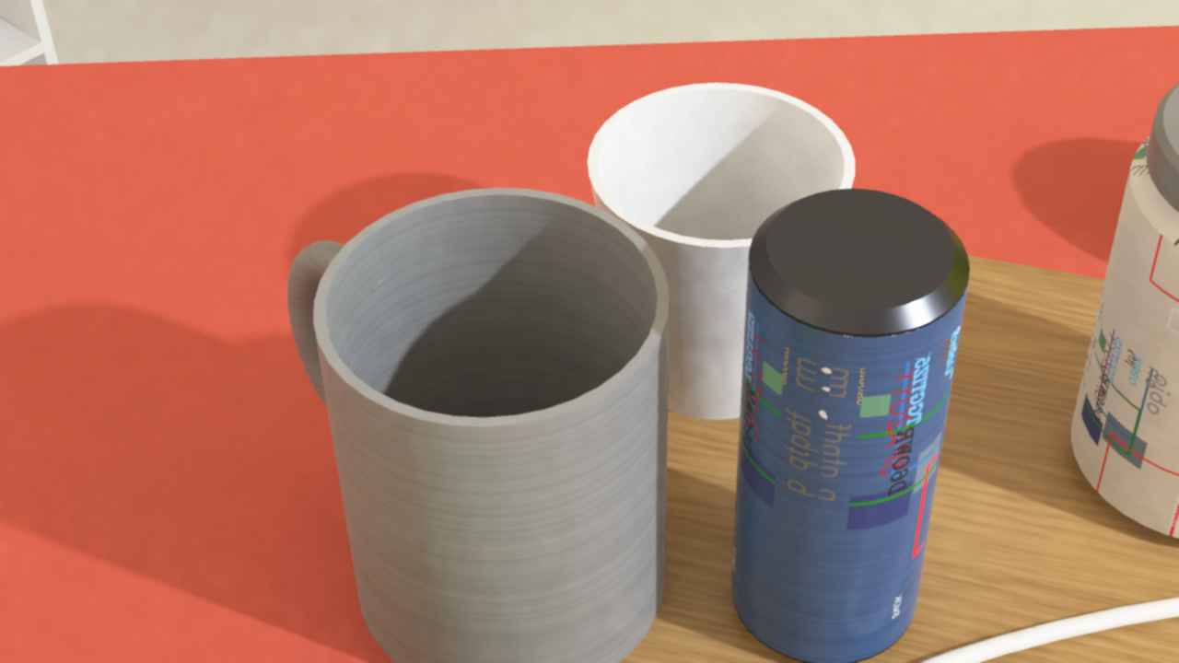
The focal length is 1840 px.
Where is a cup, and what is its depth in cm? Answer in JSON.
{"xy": [714, 192], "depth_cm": 59.9}
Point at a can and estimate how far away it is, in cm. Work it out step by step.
Pixel: (842, 419)
Edge pixels: (740, 420), (943, 431)
Span in the image = √((943 − 740)² + (431 − 420)²) = 203 px
Actual span ≈ 5.1 cm
Distance = focal length × actual span / span in the image = 1840 × 5.1 / 203 = 46.2 cm
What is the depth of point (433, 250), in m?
0.507
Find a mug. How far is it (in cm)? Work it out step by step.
Pixel: (499, 493)
Edge pixels: (331, 425), (667, 425)
Span in the image = 667 − 331 = 336 px
Actual span ≈ 8.6 cm
Distance = focal length × actual span / span in the image = 1840 × 8.6 / 336 = 47.1 cm
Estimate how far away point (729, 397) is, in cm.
57.8
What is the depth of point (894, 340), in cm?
42.7
